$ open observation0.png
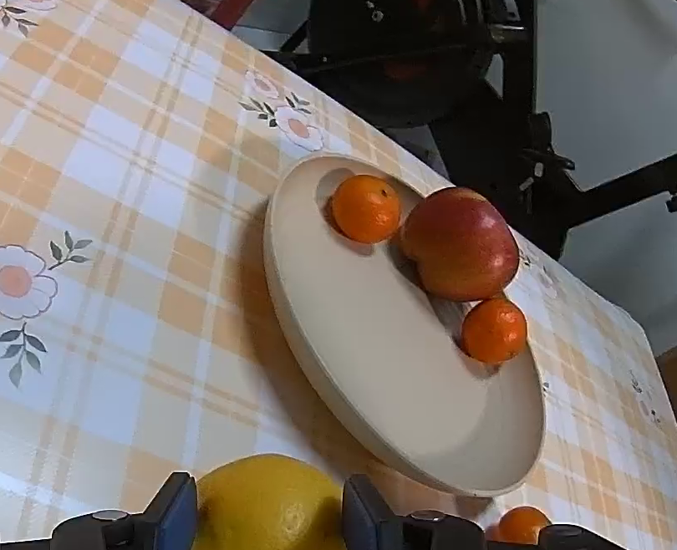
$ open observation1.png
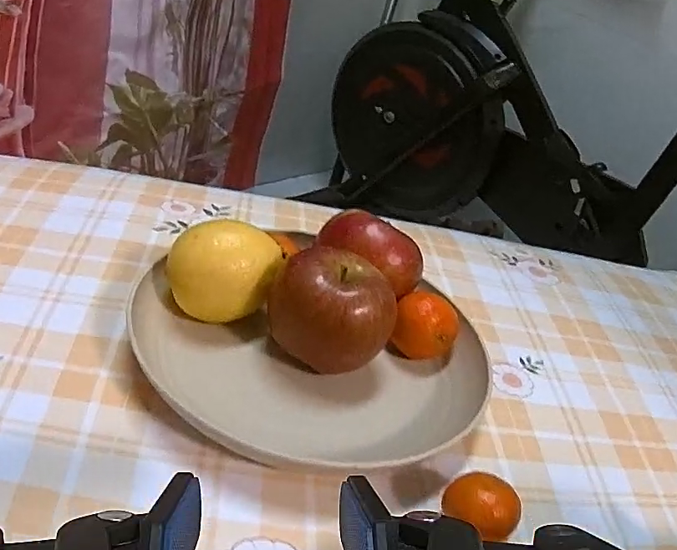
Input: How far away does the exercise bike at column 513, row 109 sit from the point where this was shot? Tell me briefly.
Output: Roughly 128.0 centimetres from the viewpoint.
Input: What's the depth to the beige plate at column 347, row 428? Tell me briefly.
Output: Estimated at 30.2 centimetres.
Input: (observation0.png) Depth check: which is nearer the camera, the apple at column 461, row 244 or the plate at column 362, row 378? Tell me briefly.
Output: The plate is nearer.
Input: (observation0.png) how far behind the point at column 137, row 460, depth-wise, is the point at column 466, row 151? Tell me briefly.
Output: Roughly 118.5 centimetres.
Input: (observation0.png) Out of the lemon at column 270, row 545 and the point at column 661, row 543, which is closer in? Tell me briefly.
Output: The nearer one is the lemon at column 270, row 545.
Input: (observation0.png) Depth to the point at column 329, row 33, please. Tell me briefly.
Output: Somewhere near 143.9 centimetres.
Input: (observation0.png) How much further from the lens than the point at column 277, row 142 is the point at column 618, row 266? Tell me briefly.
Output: About 109.2 centimetres further away.
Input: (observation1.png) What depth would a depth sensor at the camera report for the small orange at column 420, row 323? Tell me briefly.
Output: It's 34.7 centimetres away.
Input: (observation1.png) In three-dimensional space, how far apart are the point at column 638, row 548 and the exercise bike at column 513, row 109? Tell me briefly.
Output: Around 113.7 centimetres, point to point.
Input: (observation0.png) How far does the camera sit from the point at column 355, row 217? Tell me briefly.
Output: Somewhere near 33.3 centimetres.
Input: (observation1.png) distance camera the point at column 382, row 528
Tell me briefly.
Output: Somewhere near 11.1 centimetres.
